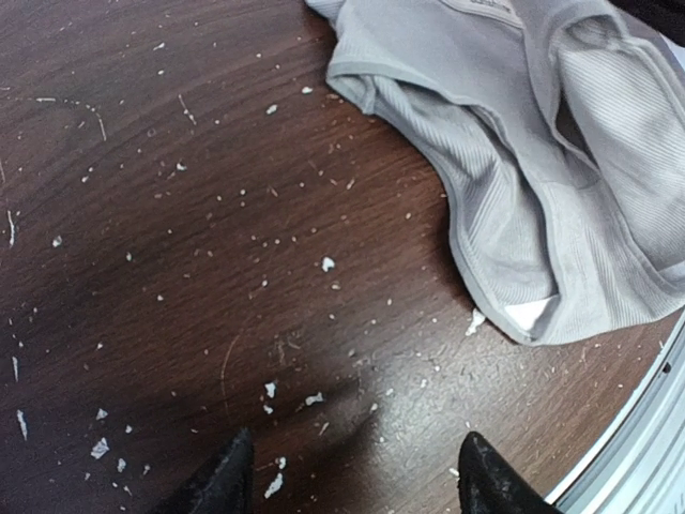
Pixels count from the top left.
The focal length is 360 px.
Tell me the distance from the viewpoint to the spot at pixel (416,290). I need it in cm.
Somewhere near 14.1 cm.
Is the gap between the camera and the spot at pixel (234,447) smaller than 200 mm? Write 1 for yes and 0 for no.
1
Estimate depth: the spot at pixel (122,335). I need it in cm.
The camera is 11.0 cm from the spot at pixel (122,335).
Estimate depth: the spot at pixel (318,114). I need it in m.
0.145 m or so.
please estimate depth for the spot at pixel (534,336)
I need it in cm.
15.0 cm, roughly.
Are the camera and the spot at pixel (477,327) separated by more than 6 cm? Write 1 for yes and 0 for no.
1
